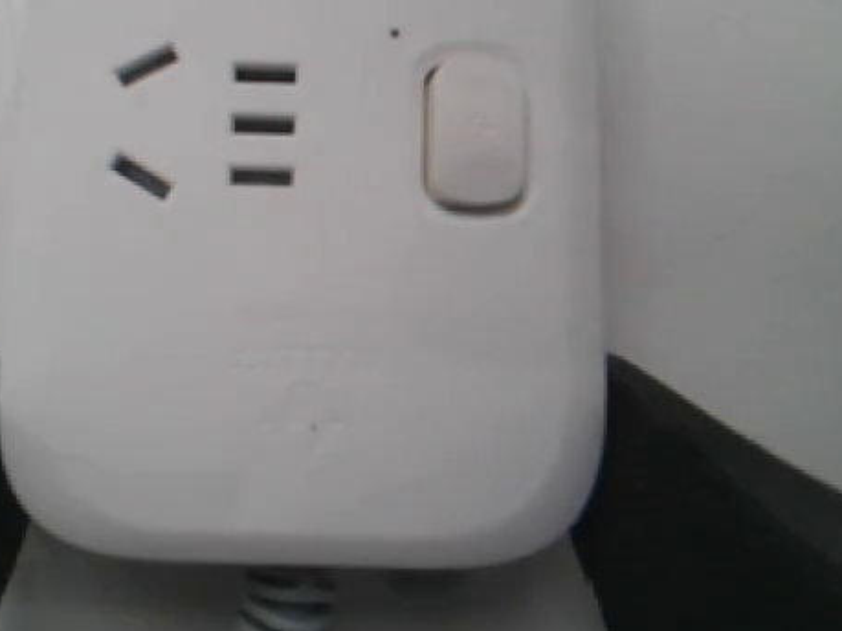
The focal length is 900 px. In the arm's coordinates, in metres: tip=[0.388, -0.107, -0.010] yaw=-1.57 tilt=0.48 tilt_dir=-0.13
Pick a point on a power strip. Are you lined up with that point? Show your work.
Power strip: at (298, 277)
Where the gripper would land: (304, 458)
Error right in the image ≈ -0.002 m
Error up in the image ≈ 0.023 m
Image right, in the arm's axes = (cos(yaw), sin(yaw)) = (cos(-1.57), sin(-1.57)) = (0.001, -1.000)
Image up, in the arm's axes = (-sin(yaw), cos(yaw)) = (1.000, 0.001)
Move = error right × image right + error up × image up = -0.002 × (0.001, -1.000) + 0.023 × (1.000, 0.001) = (0.023, 0.002) m
New position = tip + move = (0.388, -0.107) + (0.023, 0.002) = (0.411, -0.105) m
Distance to move = √(0.023² + 0.002²) = 0.023 m
Lined up (within 0.02 m)? 0.023 ≥ 0.02, so no
